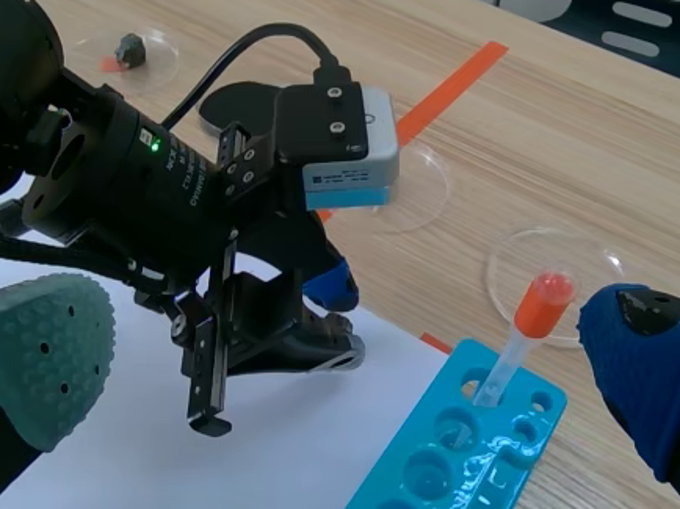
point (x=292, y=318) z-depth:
24 centimeters.
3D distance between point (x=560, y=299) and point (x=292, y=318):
11 centimeters.
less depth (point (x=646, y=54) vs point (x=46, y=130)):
Point (x=46, y=130).
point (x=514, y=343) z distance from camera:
19 centimeters.
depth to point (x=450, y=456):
22 centimeters.
